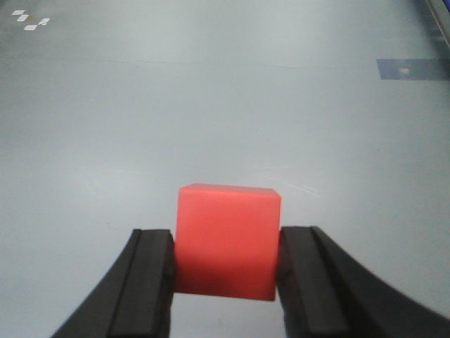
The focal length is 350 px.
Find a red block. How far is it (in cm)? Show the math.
Pixel: (228, 224)
Endpoints: (176, 237), (277, 245)
Size in pixels = sqrt((277 - 176)**2 + (245 - 237)**2) = 101 px
Physical size ~ 3.1 cm
Distance = focal length * physical size / size in pixels = 350 * 3.1 / 101 = 10.7 cm
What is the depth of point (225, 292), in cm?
10.8
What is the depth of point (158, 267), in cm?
9.0
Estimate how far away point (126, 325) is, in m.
0.07
